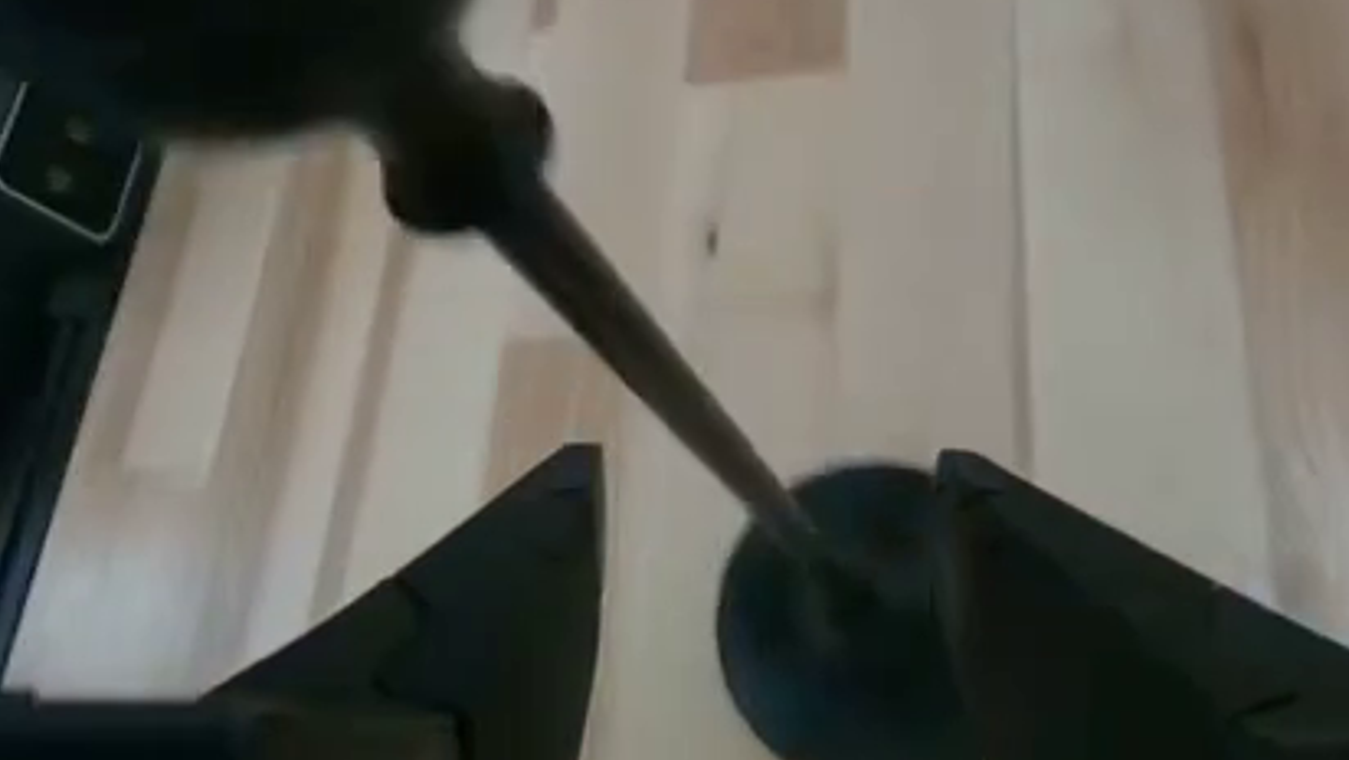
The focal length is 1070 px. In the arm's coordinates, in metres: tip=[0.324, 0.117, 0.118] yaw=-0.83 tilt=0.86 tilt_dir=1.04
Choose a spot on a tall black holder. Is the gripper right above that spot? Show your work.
Tall black holder: at (833, 637)
Spot straight below the gripper: (772, 492)
Offset right in the image ≈ -0.017 m (measured parallel to the ground, though from here the point appears right of the landing spot)
Offset up in the image ≈ 0.006 m (measured parallel to the ground, though from here the point appears below the landing spot)
Image right, in the arm's axes = (cos(yaw), sin(yaw)) = (cos(-0.83), sin(-0.83)) = (0.675, -0.738)
Image up, in the arm's axes = (-sin(yaw), cos(yaw)) = (0.738, 0.675)
Move = offset right × image right + offset up × image up = -0.017 × (0.675, -0.738) + 0.006 × (0.738, 0.675) = (-0.007, 0.017) m
New position = tip + move = (0.324, 0.117) + (-0.007, 0.017) = (0.317, 0.134) m
Distance to move = √((-0.007)² + 0.017²) = 0.018 m
Lined up (within 0.02 m)? 0.018 < 0.02, so yes
